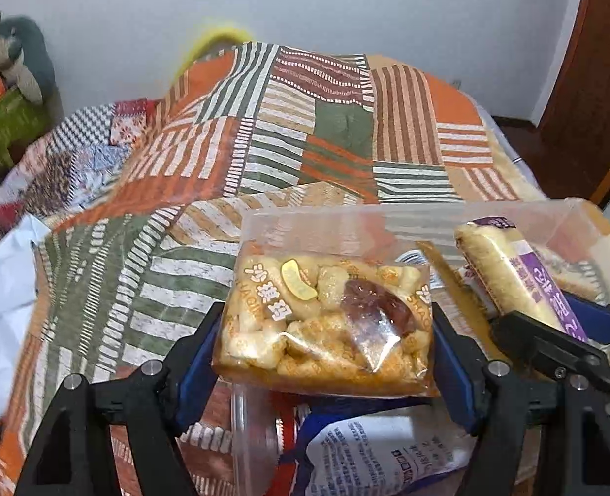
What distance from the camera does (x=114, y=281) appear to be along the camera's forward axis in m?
0.19

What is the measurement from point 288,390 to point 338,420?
0.114 ft

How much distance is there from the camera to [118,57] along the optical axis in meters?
0.99

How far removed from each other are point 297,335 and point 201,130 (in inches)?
15.19

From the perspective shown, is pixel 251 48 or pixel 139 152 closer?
pixel 139 152

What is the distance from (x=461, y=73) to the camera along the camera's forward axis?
1367 mm

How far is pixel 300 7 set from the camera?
101.5 centimetres

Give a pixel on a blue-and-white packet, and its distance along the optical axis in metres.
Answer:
(377,467), 0.089 metres

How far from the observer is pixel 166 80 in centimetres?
115.1

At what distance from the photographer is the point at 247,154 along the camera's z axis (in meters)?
0.38

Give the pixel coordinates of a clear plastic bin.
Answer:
(377, 220)

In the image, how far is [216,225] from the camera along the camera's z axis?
24.9cm

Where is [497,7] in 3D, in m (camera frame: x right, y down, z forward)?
(1.032, -1.311, 1.003)

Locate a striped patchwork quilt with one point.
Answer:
(328, 127)

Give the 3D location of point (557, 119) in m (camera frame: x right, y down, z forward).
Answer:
(1.731, -0.862, 1.403)

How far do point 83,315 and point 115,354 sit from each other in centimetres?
4.4

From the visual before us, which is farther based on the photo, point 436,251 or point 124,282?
point 124,282

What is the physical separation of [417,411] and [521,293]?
0.07 meters

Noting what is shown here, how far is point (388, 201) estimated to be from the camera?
1.291ft
